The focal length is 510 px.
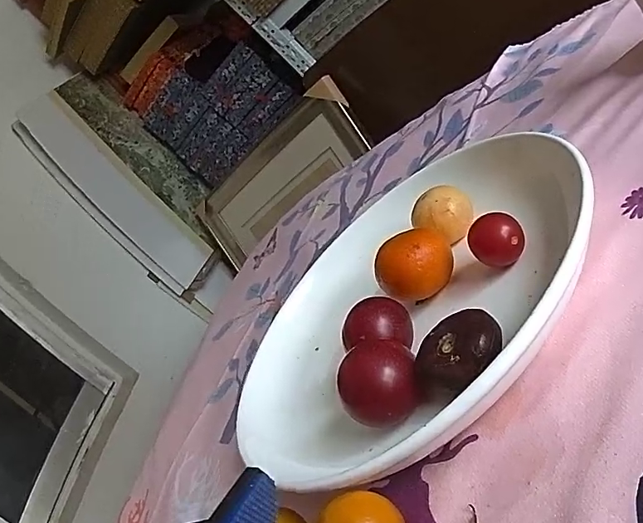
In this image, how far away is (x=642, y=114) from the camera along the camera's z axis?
0.264m

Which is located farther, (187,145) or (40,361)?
(187,145)

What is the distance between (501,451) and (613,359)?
2.28 inches

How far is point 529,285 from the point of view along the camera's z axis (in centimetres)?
23.1

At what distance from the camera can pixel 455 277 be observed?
0.290 meters

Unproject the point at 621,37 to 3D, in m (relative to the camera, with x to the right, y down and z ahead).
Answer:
(0.244, -0.209, 0.363)

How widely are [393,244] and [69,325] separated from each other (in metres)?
1.337

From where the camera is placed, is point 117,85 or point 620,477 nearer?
point 620,477

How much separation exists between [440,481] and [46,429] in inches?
63.40

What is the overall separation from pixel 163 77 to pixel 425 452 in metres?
1.636

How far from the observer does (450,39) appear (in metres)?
1.070

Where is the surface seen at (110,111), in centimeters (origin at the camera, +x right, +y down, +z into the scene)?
(-74.8, -52.1, 161.3)

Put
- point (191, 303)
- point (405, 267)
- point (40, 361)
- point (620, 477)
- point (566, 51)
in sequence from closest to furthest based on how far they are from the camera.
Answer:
1. point (620, 477)
2. point (405, 267)
3. point (566, 51)
4. point (40, 361)
5. point (191, 303)

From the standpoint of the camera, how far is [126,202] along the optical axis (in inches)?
61.44

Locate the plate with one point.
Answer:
[562, 233]

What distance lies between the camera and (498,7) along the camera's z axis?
980 millimetres

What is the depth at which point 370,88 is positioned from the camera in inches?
48.28

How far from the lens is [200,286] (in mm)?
1642
